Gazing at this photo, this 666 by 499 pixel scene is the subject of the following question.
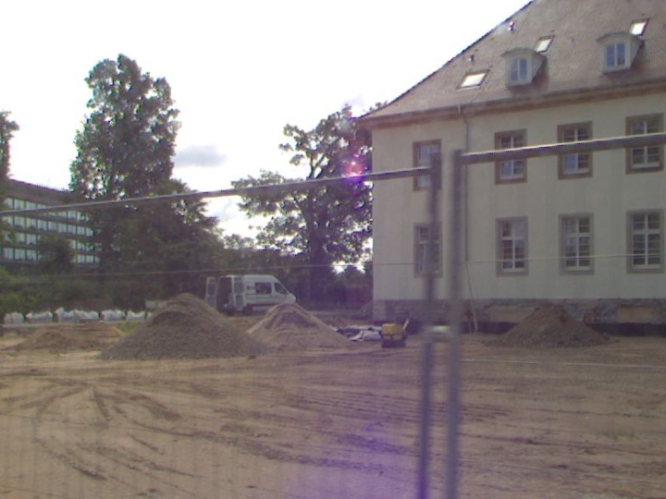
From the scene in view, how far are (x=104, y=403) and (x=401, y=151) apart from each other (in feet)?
96.8

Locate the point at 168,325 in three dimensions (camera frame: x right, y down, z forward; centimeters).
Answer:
(-522, 235, 2896)

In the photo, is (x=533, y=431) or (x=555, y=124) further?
(x=555, y=124)

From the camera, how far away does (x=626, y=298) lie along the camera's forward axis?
3705cm

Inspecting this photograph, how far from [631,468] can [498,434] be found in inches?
114

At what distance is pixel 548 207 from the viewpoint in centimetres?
3915

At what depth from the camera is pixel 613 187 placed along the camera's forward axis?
37.5 metres

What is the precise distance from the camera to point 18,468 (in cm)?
1002

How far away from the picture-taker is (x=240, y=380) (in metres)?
20.6

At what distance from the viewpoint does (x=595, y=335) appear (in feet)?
100

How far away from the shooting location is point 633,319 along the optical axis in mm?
36904

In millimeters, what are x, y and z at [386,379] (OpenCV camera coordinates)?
(1181, 2785, 20057)

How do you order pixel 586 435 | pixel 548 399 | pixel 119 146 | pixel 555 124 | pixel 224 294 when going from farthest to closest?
pixel 119 146
pixel 224 294
pixel 555 124
pixel 548 399
pixel 586 435

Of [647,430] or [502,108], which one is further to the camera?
[502,108]

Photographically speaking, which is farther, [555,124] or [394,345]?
[555,124]

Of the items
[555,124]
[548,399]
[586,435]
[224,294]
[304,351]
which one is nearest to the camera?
[586,435]

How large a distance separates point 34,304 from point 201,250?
47.6 ft

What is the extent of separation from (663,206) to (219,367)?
21053 millimetres

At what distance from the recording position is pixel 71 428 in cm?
1321

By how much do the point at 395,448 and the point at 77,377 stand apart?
39.9 ft

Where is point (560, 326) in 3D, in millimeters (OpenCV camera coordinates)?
(7701, 2520, 30529)

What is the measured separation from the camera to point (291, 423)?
544 inches

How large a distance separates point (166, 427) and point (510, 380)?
892cm
